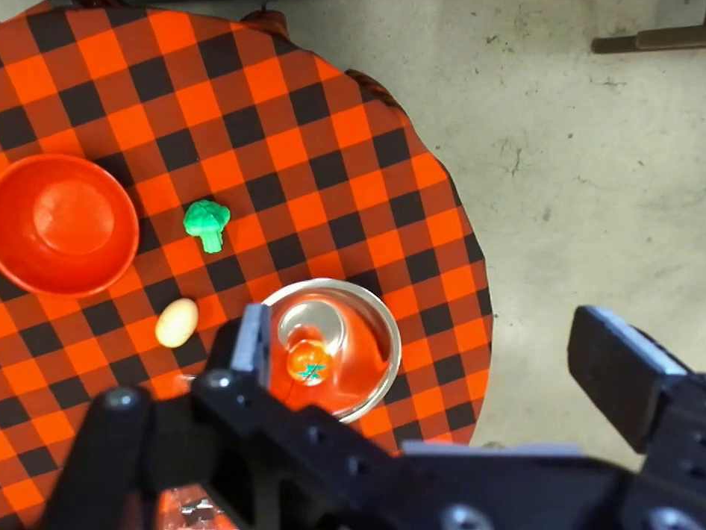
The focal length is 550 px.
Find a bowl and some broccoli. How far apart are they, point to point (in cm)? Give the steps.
Bowl: at (61, 224), depth: about 63.7 cm
Broccoli: at (206, 222), depth: about 60.2 cm
Gap in the image plane: about 17.5 cm
Depth gap = 63.7 - 60.2 = 3.5 cm
Distance = sqrt(gap in the image plane^2 + depth gap^2) = sqrt(17.5^2 + 3.5^2) = 17.8 cm
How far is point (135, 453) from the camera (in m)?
0.09
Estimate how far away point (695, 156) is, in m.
1.49
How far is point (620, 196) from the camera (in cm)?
149.5
